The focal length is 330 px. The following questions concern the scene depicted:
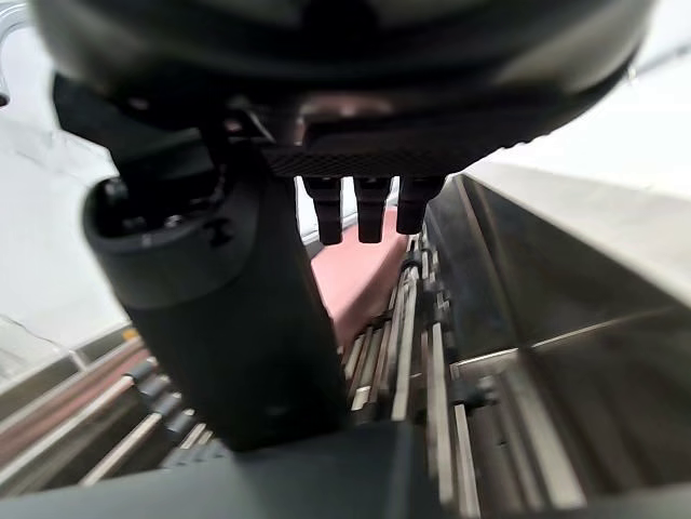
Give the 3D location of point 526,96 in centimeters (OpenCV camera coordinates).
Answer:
(2.8, -2.7, 5.2)

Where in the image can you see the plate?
(362,270)

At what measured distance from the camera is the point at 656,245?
83 millimetres

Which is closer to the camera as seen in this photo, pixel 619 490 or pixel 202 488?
pixel 202 488

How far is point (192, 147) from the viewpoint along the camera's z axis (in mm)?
51

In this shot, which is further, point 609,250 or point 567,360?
point 567,360

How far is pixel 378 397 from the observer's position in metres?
0.08

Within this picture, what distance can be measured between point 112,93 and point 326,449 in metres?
0.07

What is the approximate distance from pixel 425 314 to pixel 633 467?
0.289 ft

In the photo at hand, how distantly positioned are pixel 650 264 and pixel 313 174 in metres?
0.08

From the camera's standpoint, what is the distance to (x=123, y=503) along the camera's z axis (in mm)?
64

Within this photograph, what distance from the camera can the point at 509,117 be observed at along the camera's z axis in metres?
0.06

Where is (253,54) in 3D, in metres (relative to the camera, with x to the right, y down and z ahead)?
(-0.012, -0.027, 0.042)

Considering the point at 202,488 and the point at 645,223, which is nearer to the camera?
the point at 202,488

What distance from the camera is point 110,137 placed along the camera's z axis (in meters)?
0.05

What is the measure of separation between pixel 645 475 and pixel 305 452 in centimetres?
11.8

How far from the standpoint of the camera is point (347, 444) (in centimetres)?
6.1

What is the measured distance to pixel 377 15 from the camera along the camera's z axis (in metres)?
0.04
